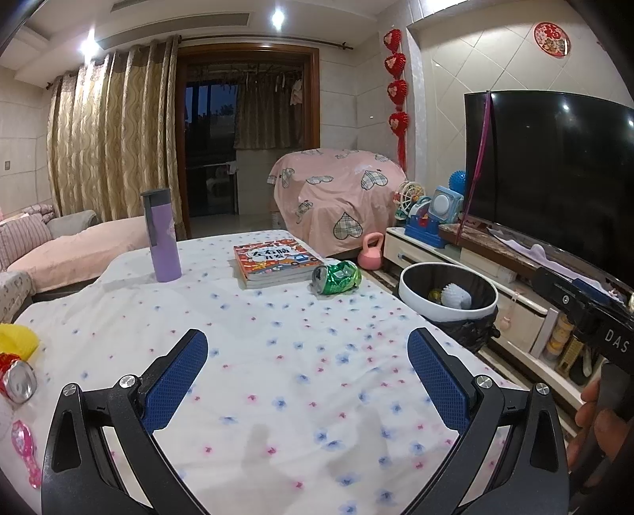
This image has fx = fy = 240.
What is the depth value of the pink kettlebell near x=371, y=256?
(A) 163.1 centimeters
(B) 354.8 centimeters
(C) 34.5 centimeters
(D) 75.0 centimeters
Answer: A
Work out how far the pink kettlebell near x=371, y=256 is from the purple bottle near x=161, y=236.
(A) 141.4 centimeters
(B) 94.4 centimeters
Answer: A
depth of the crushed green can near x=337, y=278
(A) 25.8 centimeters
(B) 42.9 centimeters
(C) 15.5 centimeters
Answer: B
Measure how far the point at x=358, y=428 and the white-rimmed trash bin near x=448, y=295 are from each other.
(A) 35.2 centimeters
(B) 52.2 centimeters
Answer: A
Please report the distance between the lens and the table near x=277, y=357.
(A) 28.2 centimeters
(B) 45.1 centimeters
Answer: A
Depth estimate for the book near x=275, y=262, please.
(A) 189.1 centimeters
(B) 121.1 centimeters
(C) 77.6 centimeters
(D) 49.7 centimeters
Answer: D
